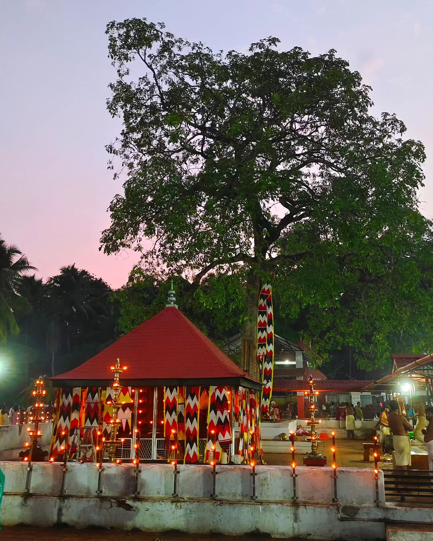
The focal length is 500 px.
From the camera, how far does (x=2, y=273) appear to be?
33.8 metres

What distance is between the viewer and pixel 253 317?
736 inches

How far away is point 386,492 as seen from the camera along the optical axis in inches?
340

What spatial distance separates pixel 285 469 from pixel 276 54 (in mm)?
16062

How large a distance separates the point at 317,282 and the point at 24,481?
11620 mm

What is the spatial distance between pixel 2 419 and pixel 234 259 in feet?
42.5

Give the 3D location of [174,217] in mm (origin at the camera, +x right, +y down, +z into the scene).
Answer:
(-1421, -1792, 16750)

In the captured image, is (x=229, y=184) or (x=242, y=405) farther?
(x=229, y=184)

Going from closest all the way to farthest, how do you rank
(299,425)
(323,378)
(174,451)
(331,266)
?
(174,451), (331,266), (299,425), (323,378)

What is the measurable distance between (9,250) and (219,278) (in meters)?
22.8

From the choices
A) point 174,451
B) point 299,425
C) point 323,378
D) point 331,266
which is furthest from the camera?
point 323,378

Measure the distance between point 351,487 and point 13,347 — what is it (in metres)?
46.3

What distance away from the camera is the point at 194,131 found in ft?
65.8

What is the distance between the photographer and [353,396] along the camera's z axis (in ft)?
146

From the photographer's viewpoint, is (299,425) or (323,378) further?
(323,378)

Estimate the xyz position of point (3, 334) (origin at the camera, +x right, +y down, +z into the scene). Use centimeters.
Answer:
(-1399, 423, 3266)

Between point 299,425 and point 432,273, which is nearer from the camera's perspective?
point 432,273

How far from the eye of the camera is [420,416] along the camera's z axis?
17.2m

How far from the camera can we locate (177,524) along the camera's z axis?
8141 millimetres

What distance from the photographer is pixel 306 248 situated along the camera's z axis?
58.4 feet

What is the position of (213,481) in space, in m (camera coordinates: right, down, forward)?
(-0.05, 3.50, 8.23)

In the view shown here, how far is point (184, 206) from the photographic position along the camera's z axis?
16.9 m

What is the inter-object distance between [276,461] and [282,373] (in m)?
20.1
